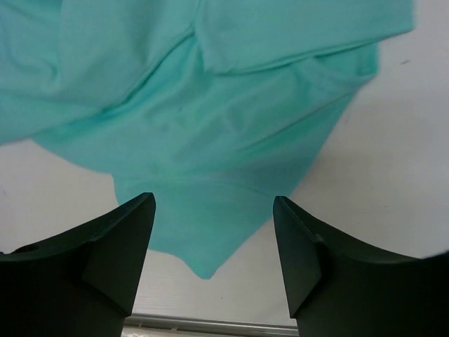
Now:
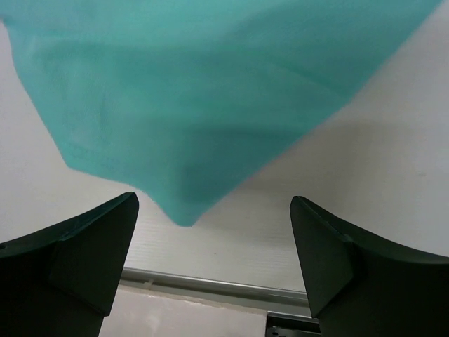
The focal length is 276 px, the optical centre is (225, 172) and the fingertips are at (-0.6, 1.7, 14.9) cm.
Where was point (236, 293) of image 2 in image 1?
[240, 334]
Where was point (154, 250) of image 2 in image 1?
[180, 300]
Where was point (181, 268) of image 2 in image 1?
[198, 313]
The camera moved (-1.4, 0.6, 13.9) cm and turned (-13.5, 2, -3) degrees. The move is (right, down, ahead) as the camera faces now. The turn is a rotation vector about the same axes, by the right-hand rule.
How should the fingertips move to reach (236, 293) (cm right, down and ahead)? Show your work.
Match in image 1: (240, 334)
Lens distortion: small
Without the rotation = (240, 334) rotated by (13.5, -2, 3) degrees = (223, 256)
Parallax in y = 256 - 293 = -37 px
Pixels from centre = 256 - 172 = 84 px
Depth = (focal length * move down - pixels from centre * move ahead) / parallax = (276 * 0.6 - 84 * 13.9) / (-37) = (165.6 - 1167.6) / (-37) = -1002 / (-37) = 27.1 cm
Right of the camera: about 1.0 cm
Down from the camera: about 12.0 cm
Offset = (right, down, depth) - fingertips = (1.0, 12.0, 27.1) - (-0.6, 1.7, 14.9) = (1.6, 10.3, 12.2) cm
Between the fingers? no
